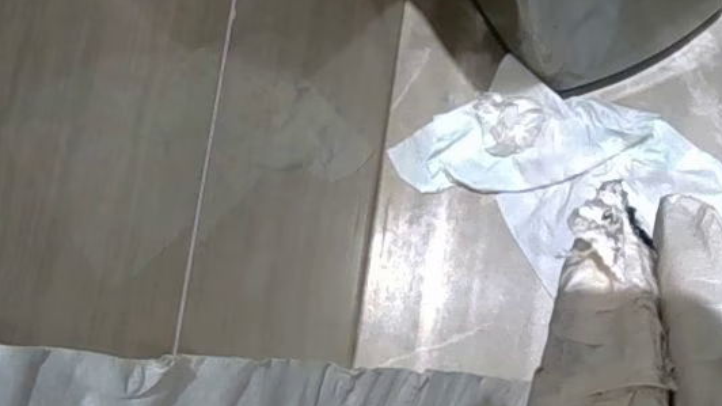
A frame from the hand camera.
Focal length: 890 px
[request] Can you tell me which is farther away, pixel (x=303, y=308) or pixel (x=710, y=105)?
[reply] Pixel (x=710, y=105).
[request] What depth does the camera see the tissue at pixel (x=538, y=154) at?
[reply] 676 millimetres.
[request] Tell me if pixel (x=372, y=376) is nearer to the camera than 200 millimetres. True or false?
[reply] False.
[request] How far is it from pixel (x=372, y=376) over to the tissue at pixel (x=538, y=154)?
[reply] 403 millimetres.
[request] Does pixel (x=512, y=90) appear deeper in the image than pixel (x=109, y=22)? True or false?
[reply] True.
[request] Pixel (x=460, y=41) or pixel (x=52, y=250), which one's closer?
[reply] Pixel (x=52, y=250).
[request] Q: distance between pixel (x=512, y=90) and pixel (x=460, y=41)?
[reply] 61 millimetres.
